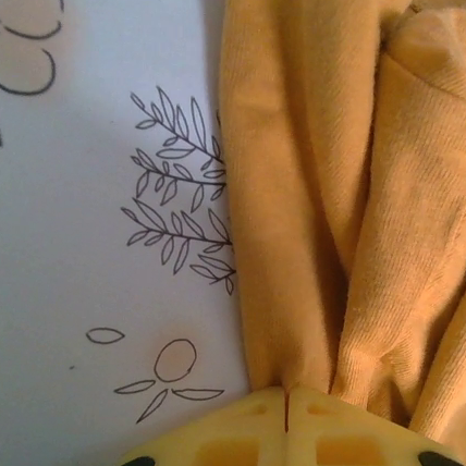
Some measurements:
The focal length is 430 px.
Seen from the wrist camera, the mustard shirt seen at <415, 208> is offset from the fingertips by 2.3 cm to the right.
